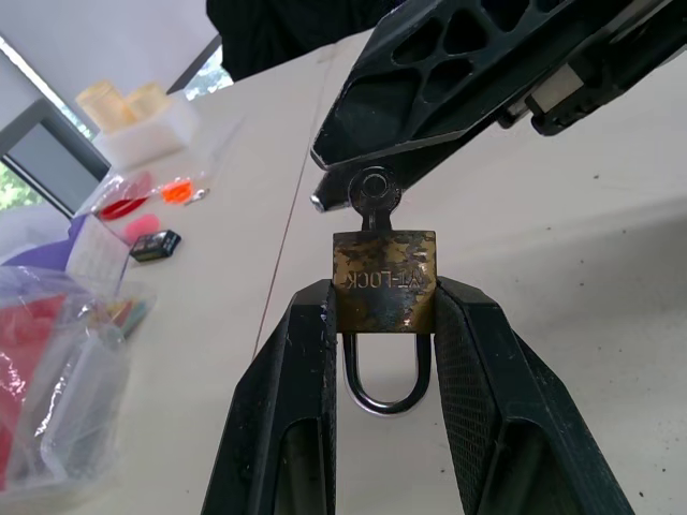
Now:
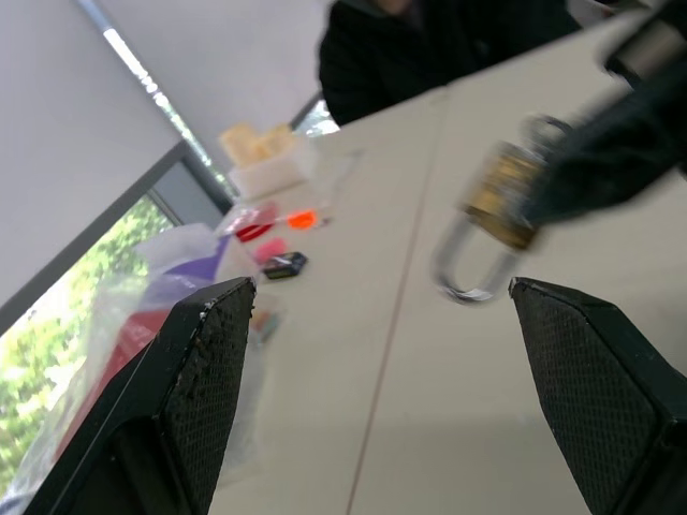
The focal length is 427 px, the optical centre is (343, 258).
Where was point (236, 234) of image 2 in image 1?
[101, 212]
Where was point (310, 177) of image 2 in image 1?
[189, 143]
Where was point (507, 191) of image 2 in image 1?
moved
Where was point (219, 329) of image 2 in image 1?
on the gripper
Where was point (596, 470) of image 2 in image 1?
on the gripper
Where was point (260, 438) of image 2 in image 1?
[121, 446]
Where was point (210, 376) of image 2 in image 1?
on the gripper
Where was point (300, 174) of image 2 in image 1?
[176, 140]
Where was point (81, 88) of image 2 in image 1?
out of view
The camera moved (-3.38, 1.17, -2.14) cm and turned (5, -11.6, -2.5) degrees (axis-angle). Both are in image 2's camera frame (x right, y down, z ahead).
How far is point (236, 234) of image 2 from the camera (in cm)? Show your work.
Same point in image 1: (101, 212)
Lens distortion: small
With the camera's turn undone = (101, 212) rotated by (-5, 11.6, 2.5) degrees = (207, 244)
Shift in x = 207 - 236 = -29 px
Pixels from centre = 207 - 343 = -136 px
Depth = (focal length * move right - pixels from centre * move ahead) / shift = (427 * (-3.38) - (-136) * (-2.14)) / (-29) = (-1443.26 - 291.04) / (-29) = -1734.3 / (-29) = 59.8 cm
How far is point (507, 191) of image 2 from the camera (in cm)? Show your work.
Same point in image 1: it moved, so can't triangulate
Estimated depth ~ 11.8 cm
